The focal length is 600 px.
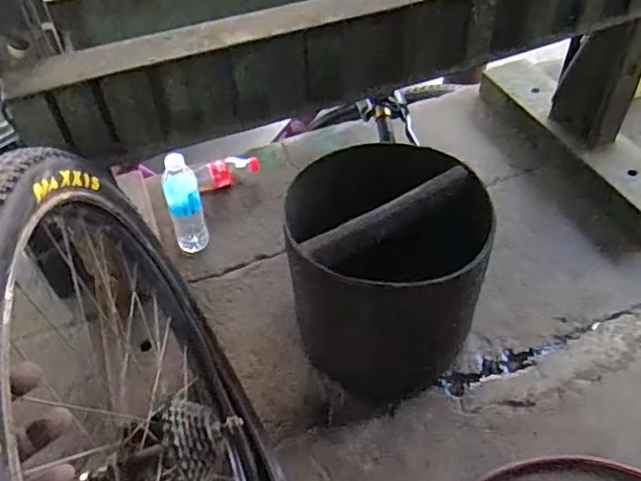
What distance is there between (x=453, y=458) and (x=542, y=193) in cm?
59.3

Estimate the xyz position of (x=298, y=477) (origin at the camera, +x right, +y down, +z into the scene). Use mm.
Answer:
(-33, 352, 890)

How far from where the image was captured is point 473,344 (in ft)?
3.38

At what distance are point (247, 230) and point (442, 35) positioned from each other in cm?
58.6

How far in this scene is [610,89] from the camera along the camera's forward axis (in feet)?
3.76

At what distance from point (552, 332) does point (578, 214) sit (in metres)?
0.29

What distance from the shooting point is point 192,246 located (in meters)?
1.19

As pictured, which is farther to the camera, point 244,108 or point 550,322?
point 550,322

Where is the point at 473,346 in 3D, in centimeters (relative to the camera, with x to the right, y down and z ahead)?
(26.2, 18.1, 102.9)

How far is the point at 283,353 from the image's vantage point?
104.4 centimetres

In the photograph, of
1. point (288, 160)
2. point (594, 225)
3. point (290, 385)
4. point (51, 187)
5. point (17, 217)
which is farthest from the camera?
point (288, 160)

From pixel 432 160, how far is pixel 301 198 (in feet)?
0.72

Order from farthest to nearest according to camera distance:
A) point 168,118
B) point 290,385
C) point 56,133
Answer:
point 290,385
point 168,118
point 56,133

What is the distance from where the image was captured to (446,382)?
0.99m

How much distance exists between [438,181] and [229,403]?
0.45 m

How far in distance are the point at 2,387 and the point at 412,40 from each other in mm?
649

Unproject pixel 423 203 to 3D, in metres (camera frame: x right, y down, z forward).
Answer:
(0.149, -0.054, 0.871)

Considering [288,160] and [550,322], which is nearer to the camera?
[550,322]

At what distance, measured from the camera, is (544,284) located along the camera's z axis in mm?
1117

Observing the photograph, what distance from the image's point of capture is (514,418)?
0.94 m

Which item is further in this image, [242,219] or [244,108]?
[242,219]

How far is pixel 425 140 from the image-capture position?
1.41m

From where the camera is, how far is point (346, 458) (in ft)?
2.98
